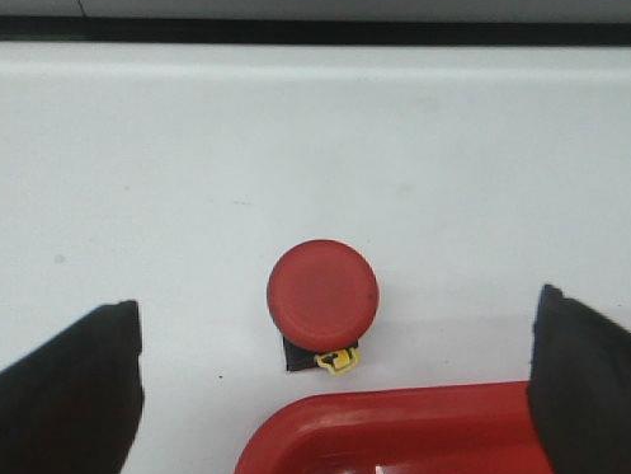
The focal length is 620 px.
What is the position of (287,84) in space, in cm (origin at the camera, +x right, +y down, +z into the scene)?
(-1.5, -8.0, 32.3)

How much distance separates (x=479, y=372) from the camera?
0.279 metres

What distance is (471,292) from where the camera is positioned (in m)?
0.292

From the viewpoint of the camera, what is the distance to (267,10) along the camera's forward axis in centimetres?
31.7

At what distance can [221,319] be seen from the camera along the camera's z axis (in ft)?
0.926

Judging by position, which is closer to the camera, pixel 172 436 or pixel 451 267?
pixel 172 436

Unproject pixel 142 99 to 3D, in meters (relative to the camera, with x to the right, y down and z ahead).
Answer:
(-0.087, -0.069, 0.314)

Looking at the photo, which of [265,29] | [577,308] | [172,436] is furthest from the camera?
[265,29]

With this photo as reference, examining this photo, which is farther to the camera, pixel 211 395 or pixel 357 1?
pixel 357 1

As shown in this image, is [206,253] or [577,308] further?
[206,253]

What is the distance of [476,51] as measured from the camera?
0.336 m

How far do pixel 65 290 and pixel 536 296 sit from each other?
8.45 inches

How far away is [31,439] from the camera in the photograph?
0.074 metres

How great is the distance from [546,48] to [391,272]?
15.9 cm

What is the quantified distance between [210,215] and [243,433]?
3.89 inches

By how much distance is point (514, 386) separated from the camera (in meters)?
0.248

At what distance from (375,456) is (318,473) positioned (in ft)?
0.079

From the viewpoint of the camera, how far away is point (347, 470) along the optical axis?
0.261 meters

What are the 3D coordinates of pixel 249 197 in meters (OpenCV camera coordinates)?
(-0.032, -0.019, 0.302)

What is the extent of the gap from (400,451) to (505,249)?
0.108 meters

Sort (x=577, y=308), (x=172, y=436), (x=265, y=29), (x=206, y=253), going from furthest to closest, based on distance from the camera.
(x=265, y=29) → (x=206, y=253) → (x=172, y=436) → (x=577, y=308)

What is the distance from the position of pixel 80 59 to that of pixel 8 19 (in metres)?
0.042

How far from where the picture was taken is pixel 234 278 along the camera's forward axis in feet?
0.947
